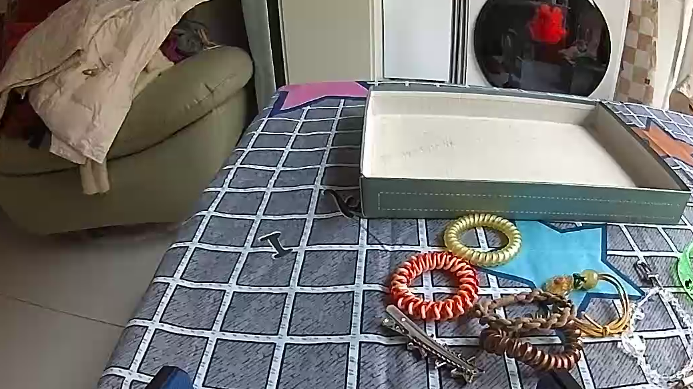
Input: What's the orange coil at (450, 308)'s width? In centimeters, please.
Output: Roughly 5.4cm
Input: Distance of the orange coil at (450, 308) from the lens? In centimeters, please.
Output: Roughly 22.9cm
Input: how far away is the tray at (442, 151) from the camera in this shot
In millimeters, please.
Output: Roughly 386mm
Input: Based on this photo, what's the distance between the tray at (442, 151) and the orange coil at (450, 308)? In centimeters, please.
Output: Roughly 20.5cm
